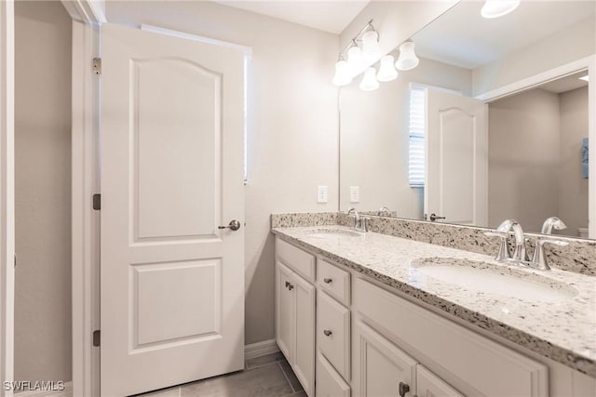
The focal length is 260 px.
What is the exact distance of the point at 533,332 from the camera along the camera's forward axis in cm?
45

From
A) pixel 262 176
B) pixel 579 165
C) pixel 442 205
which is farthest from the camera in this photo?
pixel 262 176

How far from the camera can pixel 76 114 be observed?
4.43 ft

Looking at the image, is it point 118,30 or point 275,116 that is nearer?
point 118,30

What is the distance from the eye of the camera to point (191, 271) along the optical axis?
153 centimetres

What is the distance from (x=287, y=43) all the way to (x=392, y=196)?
1.31 metres

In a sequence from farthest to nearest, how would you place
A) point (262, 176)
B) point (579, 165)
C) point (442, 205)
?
point (262, 176) → point (442, 205) → point (579, 165)

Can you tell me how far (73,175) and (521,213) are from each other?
202 centimetres

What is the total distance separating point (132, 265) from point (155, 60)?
1.13 meters

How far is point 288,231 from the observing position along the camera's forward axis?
172 centimetres

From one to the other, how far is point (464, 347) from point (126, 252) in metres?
1.54

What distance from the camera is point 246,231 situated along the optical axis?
5.86 ft

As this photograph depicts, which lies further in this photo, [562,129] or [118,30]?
[118,30]

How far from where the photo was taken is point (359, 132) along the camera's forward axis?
191 centimetres

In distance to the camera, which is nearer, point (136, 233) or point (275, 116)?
point (136, 233)

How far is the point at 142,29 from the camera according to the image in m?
1.55

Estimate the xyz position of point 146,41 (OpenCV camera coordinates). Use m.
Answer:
(-0.82, -0.86, 1.44)

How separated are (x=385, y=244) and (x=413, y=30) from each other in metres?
1.17

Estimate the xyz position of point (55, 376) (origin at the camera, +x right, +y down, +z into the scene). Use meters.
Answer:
(-1.30, 0.96, 1.42)

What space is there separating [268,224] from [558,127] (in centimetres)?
150

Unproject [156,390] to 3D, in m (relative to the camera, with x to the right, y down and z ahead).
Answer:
(-0.79, 1.08, 1.49)

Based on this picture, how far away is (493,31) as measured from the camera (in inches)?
41.6

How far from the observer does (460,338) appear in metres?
0.57
